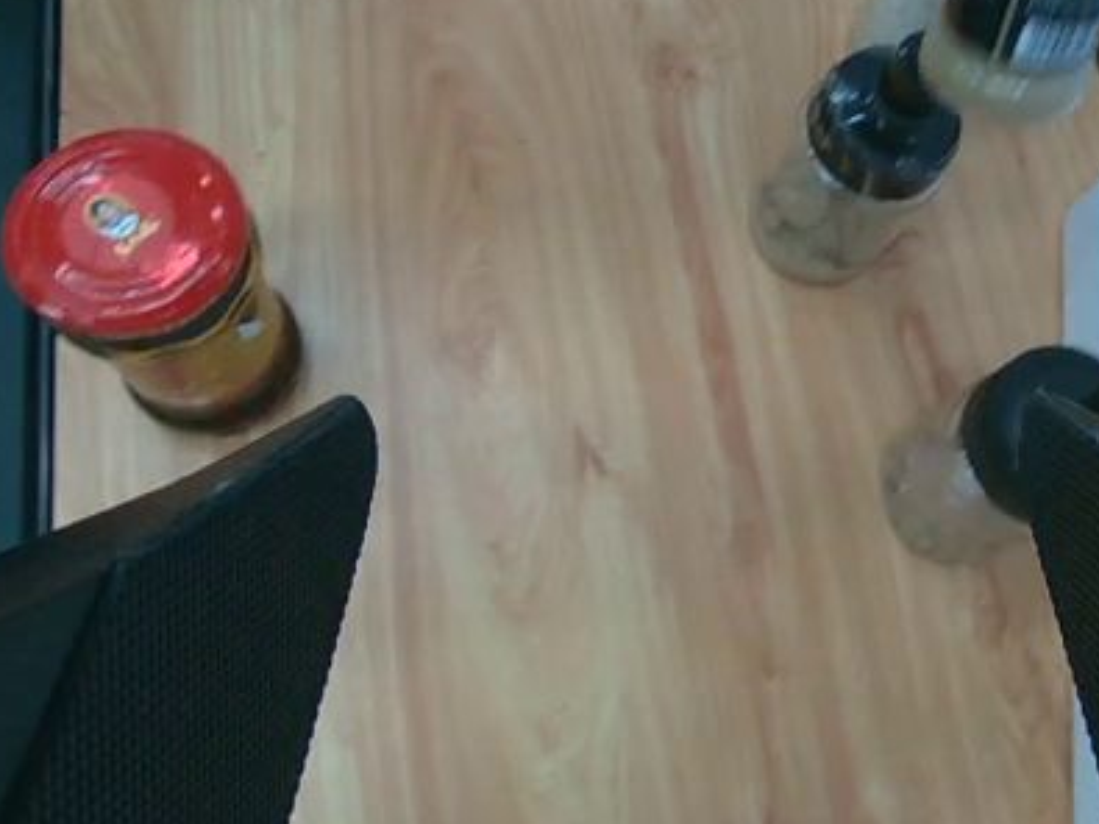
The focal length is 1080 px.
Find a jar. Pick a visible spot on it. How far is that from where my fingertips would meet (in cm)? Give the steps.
Where the fingertips would meet: at (697, 435), depth: about 14.9 cm
Jar: at (126, 229), depth: about 30.9 cm
Ahead = object depth - fingertip depth = 30.9 - 14.9 = 16.0 cm
Right of the fingertips: about -16.6 cm
Down from the fingertips: about -3.7 cm
Distance = sqrt(ahead^2 + right^2 + down^2) = sqrt(16.0^2 + (-16.6)^2 + (-3.7)^2) = 23.4 cm
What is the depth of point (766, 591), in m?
0.441
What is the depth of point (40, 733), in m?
0.076
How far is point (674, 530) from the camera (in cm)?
44.3
